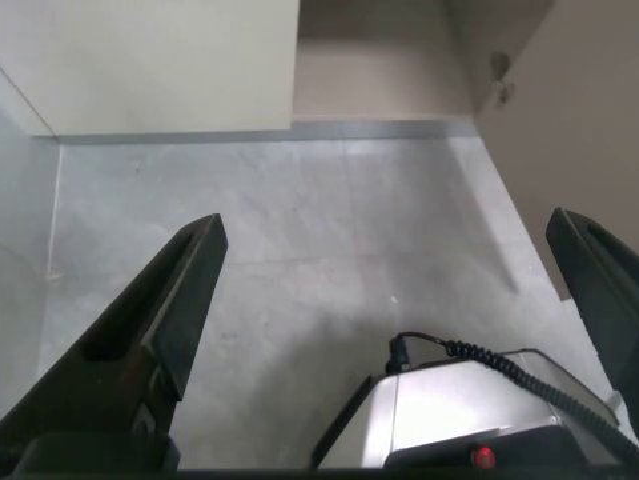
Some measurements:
### What's the range from the camera to the point at (309,251)? No need to be exact. Reply in plain English.
About 33 inches from the camera.

### Measure how far the point at (312,238) and the point at (477,120) are from each other. No need to be exact. Reply in plain English.
It comes to 16 inches.

### Depth estimate for the point at (477,120), please. No need to be exact. Reply in plain English.
The camera is 32 inches from the point at (477,120).

### Looking at this photo, what's the depth of the point at (312,238)? No need to be exact. Reply in plain English.
About 34 inches.

### hey which is further back, the point at (89,99) or the point at (119,254)
Reply in plain English.
I'd go with the point at (119,254).

### Can you tell how far the point at (218,335) is from the camera? No need to be exact. Reply in plain English.
It's 31 inches away.

### Estimate how far the point at (89,99) lies from the point at (348,70) in the physical scene. No need to be exact. Reply in plain English.
Straight line: 18 inches.

